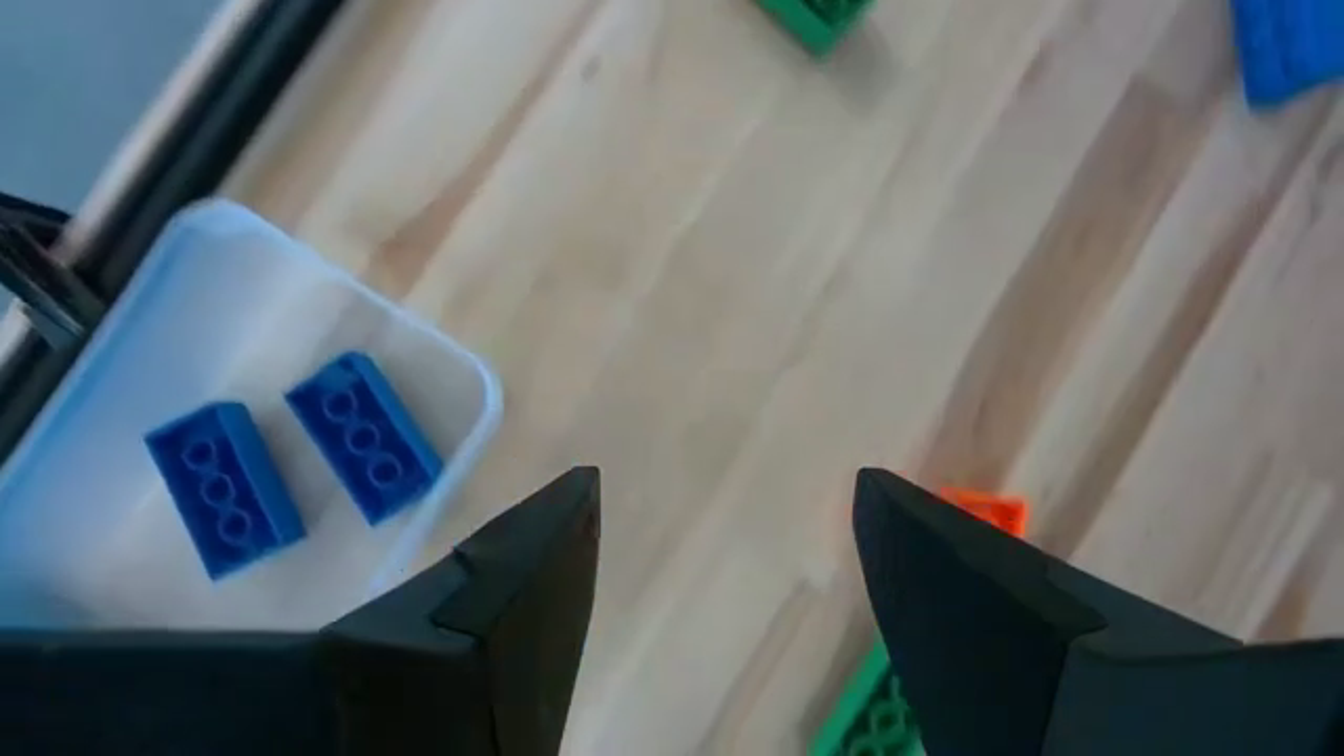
Q: What is the longest measurement of the blue block @ 206,450, in centimetres? Digits only.
A: 6
